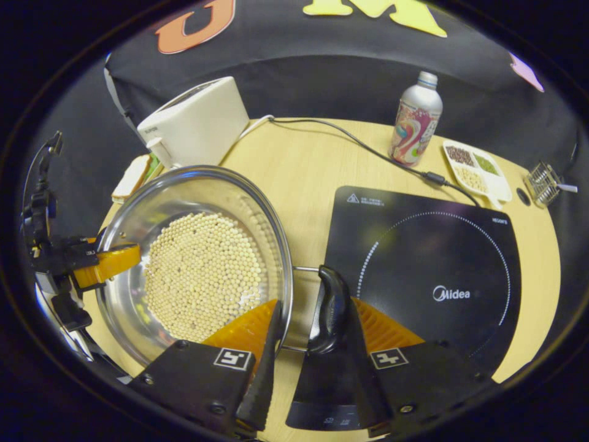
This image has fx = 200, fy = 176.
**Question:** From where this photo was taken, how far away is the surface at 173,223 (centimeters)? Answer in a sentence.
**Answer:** Along the camera's viewing axis, the surface at 173,223 is 24.0 cm out.

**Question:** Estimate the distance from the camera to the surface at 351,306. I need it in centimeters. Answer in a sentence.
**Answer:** From the lens, the surface at 351,306 is about 12.7 cm away.

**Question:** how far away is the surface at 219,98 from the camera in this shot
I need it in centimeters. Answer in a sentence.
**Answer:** From the look of it, the surface at 219,98 is 29.9 cm from the camera.

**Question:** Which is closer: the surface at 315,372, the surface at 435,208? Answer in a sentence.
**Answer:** Of the surface at 315,372 and the surface at 435,208, the one in front from the camera's view is the surface at 315,372.

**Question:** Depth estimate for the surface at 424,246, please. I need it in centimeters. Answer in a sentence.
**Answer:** The surface at 424,246 lies at roughly 17.4 cm from the camera.

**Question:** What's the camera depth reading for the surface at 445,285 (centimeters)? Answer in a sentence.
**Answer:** The z-distance from the camera to the surface at 445,285 is 14.5 cm.

